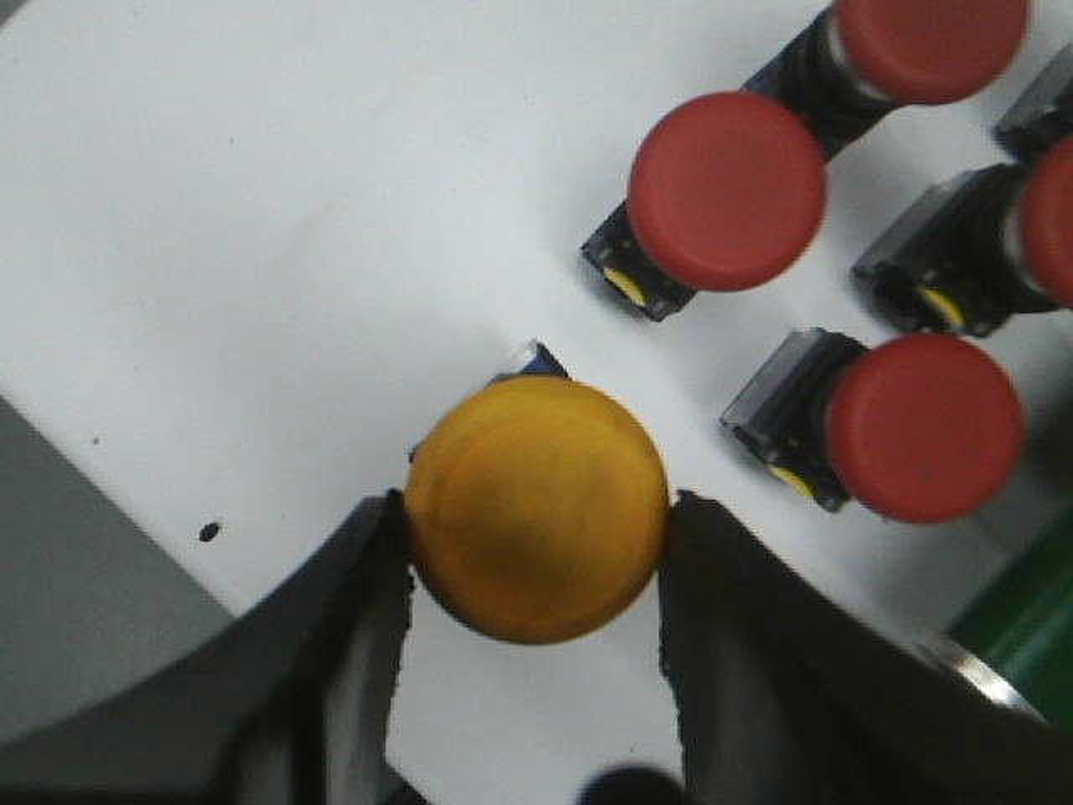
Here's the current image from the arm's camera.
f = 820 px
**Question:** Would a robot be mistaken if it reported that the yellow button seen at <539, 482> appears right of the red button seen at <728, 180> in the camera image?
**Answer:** yes

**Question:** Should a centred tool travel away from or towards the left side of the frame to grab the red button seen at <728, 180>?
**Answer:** away from

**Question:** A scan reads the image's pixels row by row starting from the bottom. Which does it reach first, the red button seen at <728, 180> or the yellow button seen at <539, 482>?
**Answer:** the yellow button

